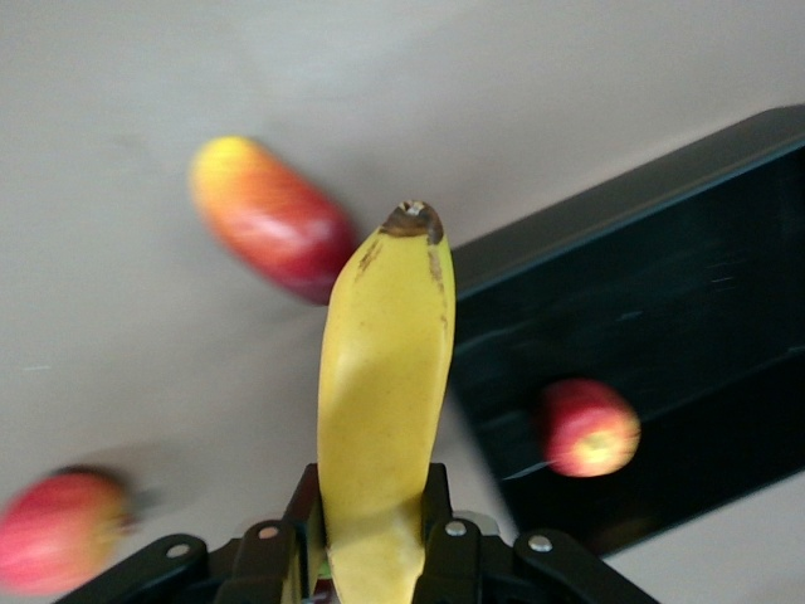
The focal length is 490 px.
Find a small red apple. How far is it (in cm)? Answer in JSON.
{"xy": [588, 429], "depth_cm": 35.5}
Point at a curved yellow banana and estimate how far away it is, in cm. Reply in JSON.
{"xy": [377, 403], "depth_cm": 12.7}
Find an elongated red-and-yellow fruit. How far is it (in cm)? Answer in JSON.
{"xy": [272, 218], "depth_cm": 27.8}
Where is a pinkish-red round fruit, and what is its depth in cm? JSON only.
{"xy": [57, 530], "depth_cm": 32.6}
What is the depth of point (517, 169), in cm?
34.1
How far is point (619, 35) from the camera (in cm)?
31.9
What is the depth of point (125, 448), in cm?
37.2
